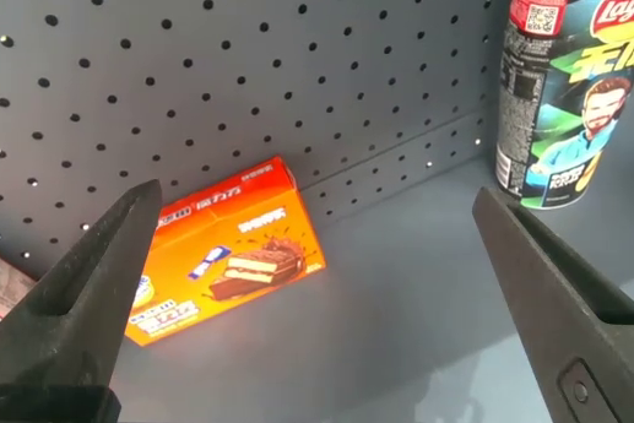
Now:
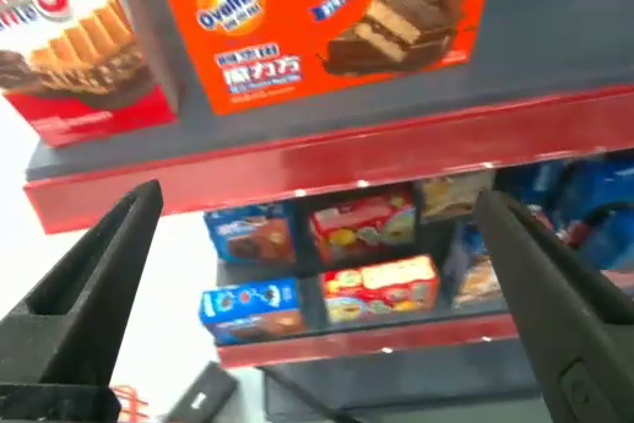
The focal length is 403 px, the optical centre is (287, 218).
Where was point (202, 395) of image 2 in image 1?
out of view
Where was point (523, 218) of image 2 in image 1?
on the gripper
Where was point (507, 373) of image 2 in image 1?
out of view
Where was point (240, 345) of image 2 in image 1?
out of view
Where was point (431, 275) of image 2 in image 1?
out of view
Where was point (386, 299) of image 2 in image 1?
out of view
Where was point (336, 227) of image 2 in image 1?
out of view
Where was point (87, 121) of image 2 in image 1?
out of view
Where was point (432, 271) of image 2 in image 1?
out of view
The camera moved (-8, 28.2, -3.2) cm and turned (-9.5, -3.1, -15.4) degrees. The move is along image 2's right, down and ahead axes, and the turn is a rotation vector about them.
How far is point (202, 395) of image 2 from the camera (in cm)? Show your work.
Match in image 1: out of view, so can't triangulate
Estimated depth ≈ 100.9 cm
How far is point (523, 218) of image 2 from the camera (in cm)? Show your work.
Match in image 1: it moves with the camera, so can't triangulate
Estimated depth ≈ 10.4 cm
